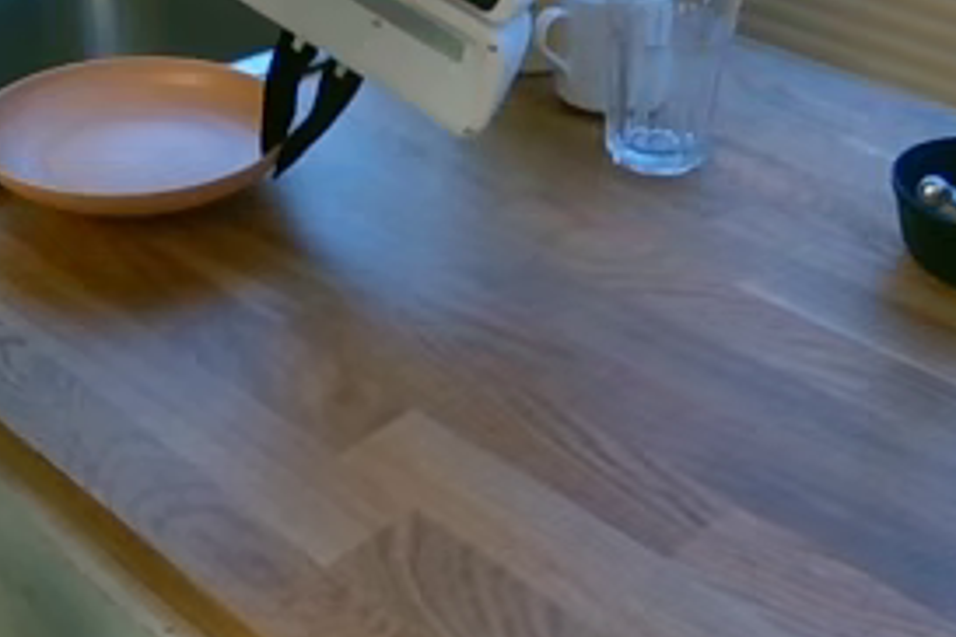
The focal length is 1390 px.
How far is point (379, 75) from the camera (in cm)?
74.1
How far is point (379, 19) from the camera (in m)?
0.724
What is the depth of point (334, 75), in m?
0.760
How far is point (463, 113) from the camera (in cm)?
73.4
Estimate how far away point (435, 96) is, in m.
0.735
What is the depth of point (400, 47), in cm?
72.7
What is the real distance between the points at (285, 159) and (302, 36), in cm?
8.0
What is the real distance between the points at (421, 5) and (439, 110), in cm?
5.9
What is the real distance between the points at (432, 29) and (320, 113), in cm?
9.3
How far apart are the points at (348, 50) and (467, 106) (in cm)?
7.1
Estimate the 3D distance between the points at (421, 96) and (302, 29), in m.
0.074
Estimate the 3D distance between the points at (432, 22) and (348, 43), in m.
0.050
